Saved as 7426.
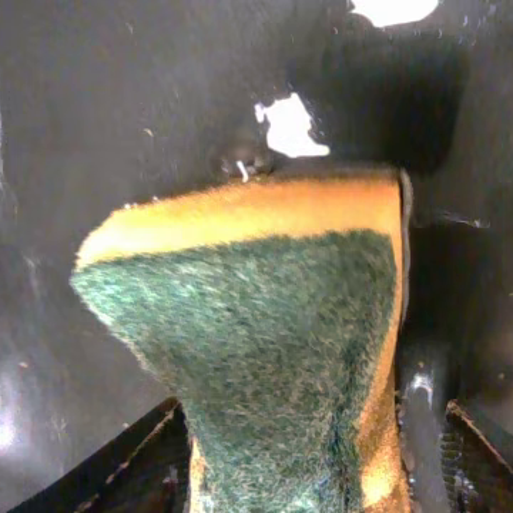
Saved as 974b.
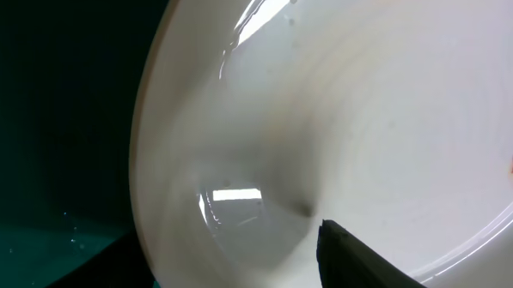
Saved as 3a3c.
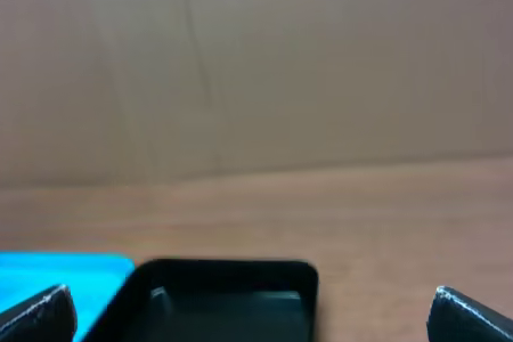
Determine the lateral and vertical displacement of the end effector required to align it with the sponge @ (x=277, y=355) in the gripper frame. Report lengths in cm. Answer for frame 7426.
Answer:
Shift it 0.6 cm to the left and 2.4 cm up.
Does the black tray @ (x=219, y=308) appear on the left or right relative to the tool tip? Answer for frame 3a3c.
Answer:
For the black tray @ (x=219, y=308), it's left.
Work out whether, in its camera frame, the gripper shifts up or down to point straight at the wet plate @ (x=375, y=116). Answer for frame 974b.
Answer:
Up, toward the wet plate @ (x=375, y=116).
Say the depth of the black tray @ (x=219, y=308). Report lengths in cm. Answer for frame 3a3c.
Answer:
It's about 36.2 cm away.
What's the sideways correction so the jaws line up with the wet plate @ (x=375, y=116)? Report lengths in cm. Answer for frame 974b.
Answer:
For the wet plate @ (x=375, y=116): 5.0 cm to the right.
